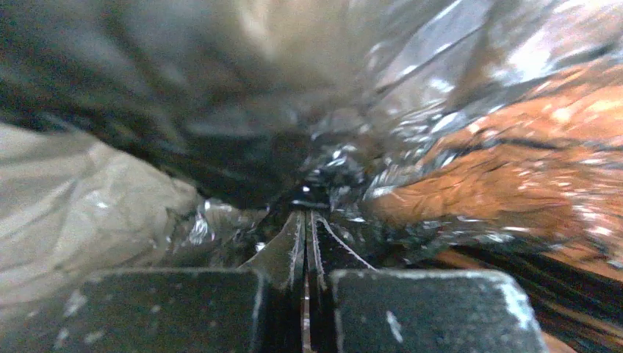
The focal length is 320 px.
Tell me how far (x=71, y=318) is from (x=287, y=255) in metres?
0.060

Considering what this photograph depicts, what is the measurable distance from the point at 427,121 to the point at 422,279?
129 mm

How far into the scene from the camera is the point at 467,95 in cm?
14.8

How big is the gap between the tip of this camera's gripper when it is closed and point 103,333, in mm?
121

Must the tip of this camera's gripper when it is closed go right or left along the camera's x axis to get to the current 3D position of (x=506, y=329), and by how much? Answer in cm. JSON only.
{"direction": "right", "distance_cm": 2.0}

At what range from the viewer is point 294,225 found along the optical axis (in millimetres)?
116

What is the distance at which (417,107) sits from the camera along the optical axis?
0.488 feet

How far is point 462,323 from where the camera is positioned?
0.100 feet

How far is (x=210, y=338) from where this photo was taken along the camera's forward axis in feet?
0.097

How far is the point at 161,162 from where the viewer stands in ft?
0.463

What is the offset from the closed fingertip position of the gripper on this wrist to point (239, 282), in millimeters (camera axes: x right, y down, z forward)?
(-6, -6, -116)

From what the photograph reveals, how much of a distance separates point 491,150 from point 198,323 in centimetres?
14.8

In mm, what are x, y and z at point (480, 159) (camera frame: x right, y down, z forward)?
(77, -8, 142)

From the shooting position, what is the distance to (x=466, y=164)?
0.469 ft

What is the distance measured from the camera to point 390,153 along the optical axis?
5.88 inches

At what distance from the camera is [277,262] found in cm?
8.3

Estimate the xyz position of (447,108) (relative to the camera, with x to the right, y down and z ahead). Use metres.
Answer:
(0.065, -0.032, 0.149)

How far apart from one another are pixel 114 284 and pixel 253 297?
0.048 feet

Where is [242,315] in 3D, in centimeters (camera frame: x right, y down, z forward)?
(-0.7, 1.4, 3.1)
